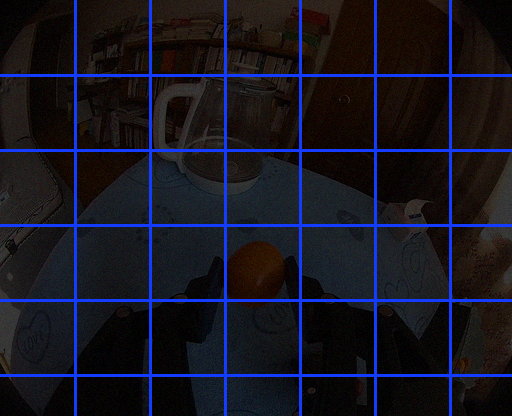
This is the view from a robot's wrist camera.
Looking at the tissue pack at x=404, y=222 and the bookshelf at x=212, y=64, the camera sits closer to the tissue pack.
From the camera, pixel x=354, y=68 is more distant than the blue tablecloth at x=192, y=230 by 61.5 cm.
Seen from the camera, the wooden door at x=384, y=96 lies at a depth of 88.2 cm.
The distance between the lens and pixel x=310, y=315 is 7.0 cm.
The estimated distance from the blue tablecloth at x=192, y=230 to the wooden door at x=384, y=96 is 133.3 cm.
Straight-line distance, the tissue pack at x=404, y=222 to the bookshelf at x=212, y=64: 135.3 cm.
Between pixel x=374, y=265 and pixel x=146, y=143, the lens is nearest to pixel x=374, y=265.
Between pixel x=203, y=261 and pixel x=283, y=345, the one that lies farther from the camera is pixel x=203, y=261.
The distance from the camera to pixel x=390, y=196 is 107.6 cm.
